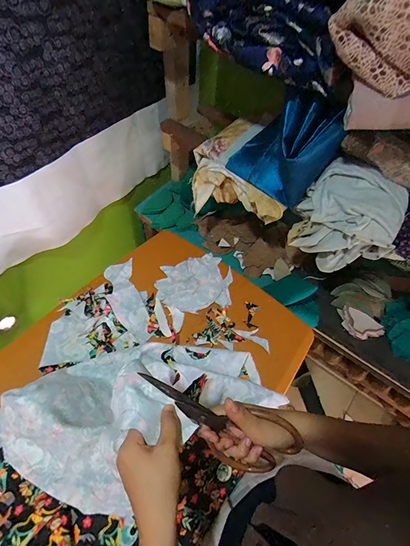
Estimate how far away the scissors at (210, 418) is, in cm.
35.3
